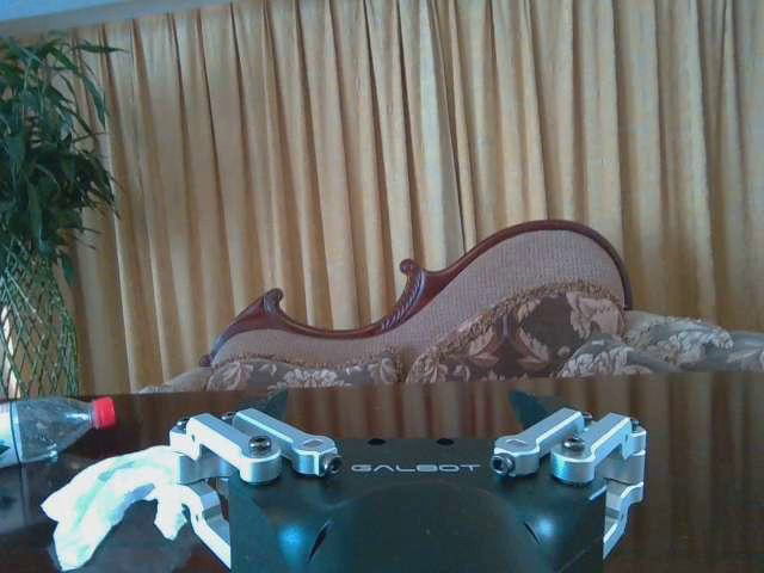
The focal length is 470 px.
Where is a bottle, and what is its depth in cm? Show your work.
Position in the image: (38, 429)
Endpoints: (50, 398), (59, 450)
Span in pixels = sqrt((59 - 50)**2 + (450 - 398)**2) = 53 px
Actual span ~ 5.5 cm
Distance from the camera = focal length * actual span / span in pixels = 470 * 5.5 / 53 = 48.8 cm
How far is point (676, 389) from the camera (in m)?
0.529
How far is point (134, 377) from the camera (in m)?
2.531
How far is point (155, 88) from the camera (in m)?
2.435
